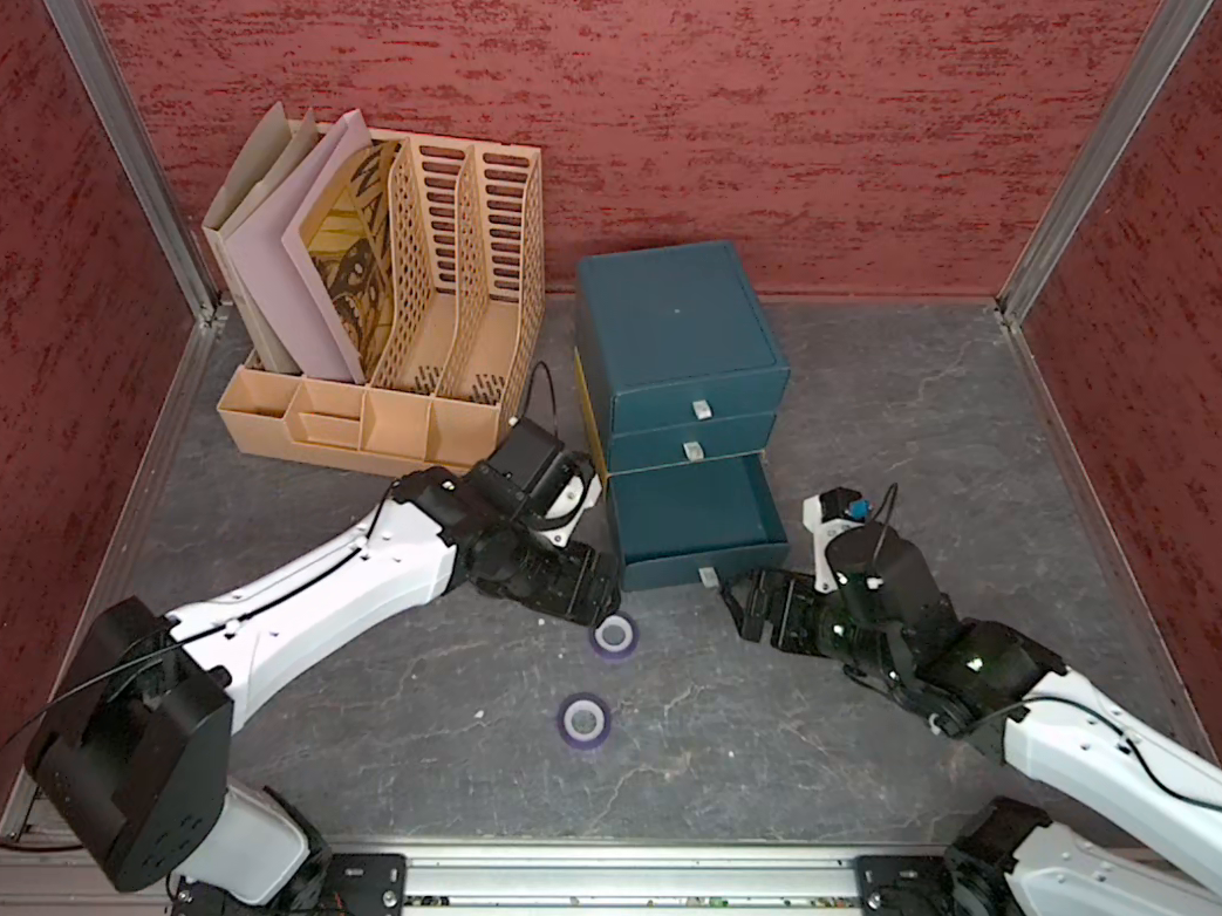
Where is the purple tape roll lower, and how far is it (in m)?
(584, 720), 0.857 m
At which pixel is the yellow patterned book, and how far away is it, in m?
(352, 231), 0.991 m
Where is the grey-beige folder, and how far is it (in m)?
(273, 156), 0.947 m
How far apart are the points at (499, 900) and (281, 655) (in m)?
0.444
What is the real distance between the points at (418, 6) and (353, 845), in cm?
86.0
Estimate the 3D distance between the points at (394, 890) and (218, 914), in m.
0.153
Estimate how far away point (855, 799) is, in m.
0.817
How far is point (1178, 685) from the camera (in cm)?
93.7
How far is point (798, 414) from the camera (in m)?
1.117
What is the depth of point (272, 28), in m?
0.958
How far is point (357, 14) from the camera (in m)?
0.935
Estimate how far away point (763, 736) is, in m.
0.854
